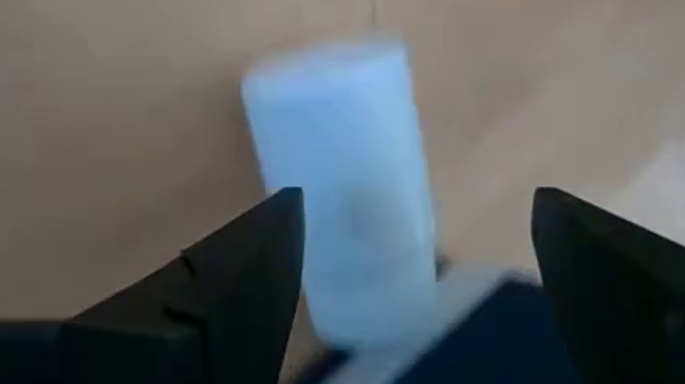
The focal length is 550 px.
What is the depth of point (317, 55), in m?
0.15
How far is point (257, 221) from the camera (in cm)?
8.7
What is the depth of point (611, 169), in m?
0.25
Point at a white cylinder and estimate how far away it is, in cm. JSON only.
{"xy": [328, 96], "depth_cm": 12.9}
